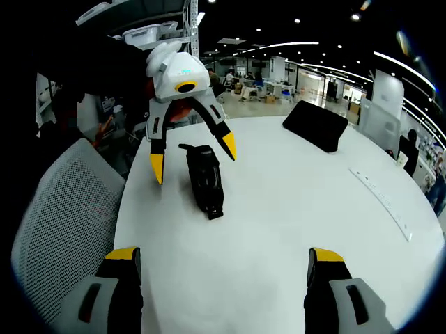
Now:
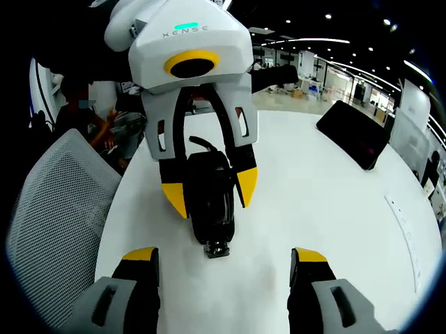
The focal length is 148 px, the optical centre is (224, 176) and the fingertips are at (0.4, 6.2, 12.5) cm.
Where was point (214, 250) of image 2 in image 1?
[212, 211]
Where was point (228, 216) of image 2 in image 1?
[220, 183]
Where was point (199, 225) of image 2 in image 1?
[200, 193]
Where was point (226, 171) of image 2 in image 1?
[212, 153]
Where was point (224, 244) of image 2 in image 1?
[218, 206]
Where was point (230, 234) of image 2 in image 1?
[221, 199]
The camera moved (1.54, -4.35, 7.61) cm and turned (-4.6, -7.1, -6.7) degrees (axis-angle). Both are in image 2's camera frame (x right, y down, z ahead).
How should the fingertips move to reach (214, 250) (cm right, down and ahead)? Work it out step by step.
Match in image 1: (212, 211)
Lens distortion: too large to triangulate
Depth ~ 14.8 cm
Right of the camera ~ -1.2 cm
Down from the camera ~ 8.1 cm
Offset = (right, down, depth) - fingertips = (-1.2, 8.1, 14.8) - (0.4, 6.2, 12.5) = (-1.6, 1.9, 2.3) cm
Would closing now pinch that exact spot? no
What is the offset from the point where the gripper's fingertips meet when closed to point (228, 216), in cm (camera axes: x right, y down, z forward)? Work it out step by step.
Match in image 1: (220, 183)
Lens distortion: small
Without the rotation = (220, 183) rotated by (4.6, 7.1, 6.7) degrees = (238, 172)
Parallax in y = 172 - 216 = -44 px
Pixels from centre = 172 - 176 = -4 px
Depth = (focal length * move down - pixels from centre * move ahead) / parallax = (148 * (-4.35) - (-4) * 7.61) / (-44) = (-643.8 - (-30.44)) / (-44) = -613.36 / (-44) = 13.9 cm
Right of the camera = (x - centre x) * depth / focal length = (228 - 224) * 13.9 / 148 = 0.4 cm
Down from the camera = (y - centre y) * depth / focal length = (216 - 176) * 13.9 / 148 = 3.8 cm
Offset = (right, down, depth) - fingertips = (0.4, 3.8, 13.9) - (0.4, 6.2, 12.5) = (0.0, -2.4, 1.4) cm
Would closing now pinch that exact spot? no
